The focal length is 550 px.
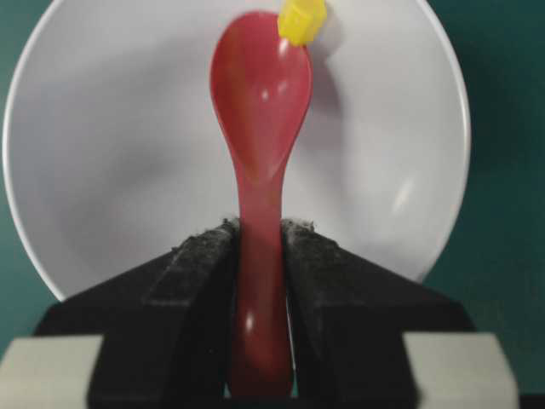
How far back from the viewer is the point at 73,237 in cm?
20.1

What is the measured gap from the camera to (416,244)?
0.191 metres

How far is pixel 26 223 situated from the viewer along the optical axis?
188 millimetres

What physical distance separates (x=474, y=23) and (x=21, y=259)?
0.761 ft

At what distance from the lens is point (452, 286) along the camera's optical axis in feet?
0.790

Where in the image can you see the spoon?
(260,102)

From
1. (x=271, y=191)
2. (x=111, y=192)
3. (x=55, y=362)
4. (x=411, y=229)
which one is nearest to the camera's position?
(x=55, y=362)

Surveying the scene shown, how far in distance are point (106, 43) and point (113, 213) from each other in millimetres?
65

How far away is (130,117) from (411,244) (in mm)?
124

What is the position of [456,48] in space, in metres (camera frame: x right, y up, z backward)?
(0.084, 0.073, -0.246)

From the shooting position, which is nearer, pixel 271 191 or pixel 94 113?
pixel 271 191

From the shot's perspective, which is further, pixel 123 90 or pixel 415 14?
pixel 123 90

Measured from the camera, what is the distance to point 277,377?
0.472 feet

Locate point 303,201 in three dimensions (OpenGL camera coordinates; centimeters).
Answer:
(1.5, 0.5, -24.0)

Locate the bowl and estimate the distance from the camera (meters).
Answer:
(111,128), 0.225 meters

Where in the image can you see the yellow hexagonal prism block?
[302, 20]

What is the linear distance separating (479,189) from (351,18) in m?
0.093

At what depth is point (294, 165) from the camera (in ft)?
0.790

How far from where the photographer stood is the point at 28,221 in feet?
0.619

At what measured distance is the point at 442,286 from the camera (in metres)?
0.241
